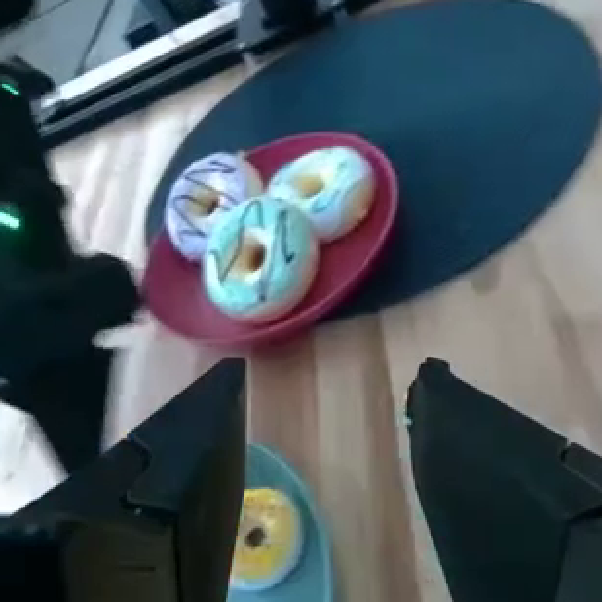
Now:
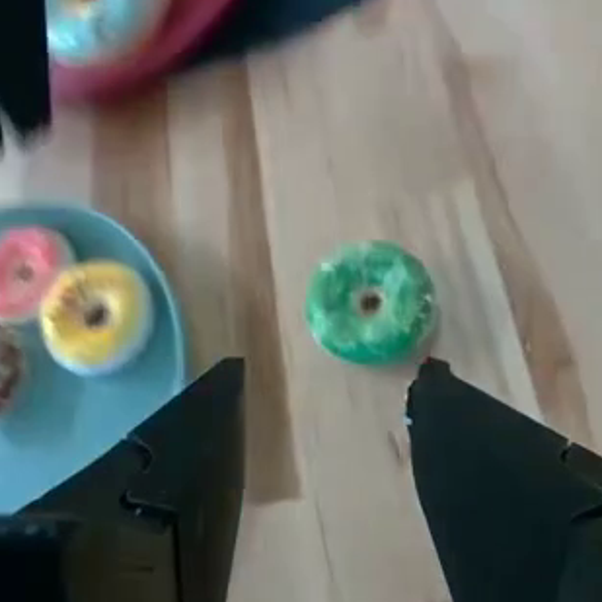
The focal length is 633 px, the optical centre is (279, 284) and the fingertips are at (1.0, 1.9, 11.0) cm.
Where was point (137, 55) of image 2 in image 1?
[289, 310]
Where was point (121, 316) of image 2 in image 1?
[276, 539]
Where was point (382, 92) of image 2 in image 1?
[498, 342]
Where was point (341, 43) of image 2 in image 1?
[460, 299]
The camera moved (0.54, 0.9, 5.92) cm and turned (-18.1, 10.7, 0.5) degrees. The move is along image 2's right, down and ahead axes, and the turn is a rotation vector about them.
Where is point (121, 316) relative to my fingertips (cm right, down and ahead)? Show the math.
In image 1: (276, 539)
Lens distortion: small
With the camera's turn undone = (276, 539) rotated by (18.1, -10.7, -0.5) degrees = (161, 329)
Shift in x = 161 − 121 = 40 px
Pixels from centre = 161 − 279 = -118 px
Depth = (focal length × move right − pixels from centre × move ahead) ÷ shift = (633 × 0.54 − (-118) × 5.92) ÷ 40 = (341.82 − (-698.56)) ÷ 40 = 1040.38 ÷ 40 = 26.0 cm
Right of the camera = (x − centre x) × depth ÷ focal length = (121 − 279) × 26.0 ÷ 633 = -6.5 cm
Down from the camera = (y − centre y) × depth ÷ focal length = (316 − 284) × 26.0 ÷ 633 = 1.3 cm
Offset = (right, down, depth) − fingertips = (-6.5, 1.3, 26.0) − (1.0, 1.9, 11.0) = (-7.5, -0.6, 15.0) cm
Between the fingers? no
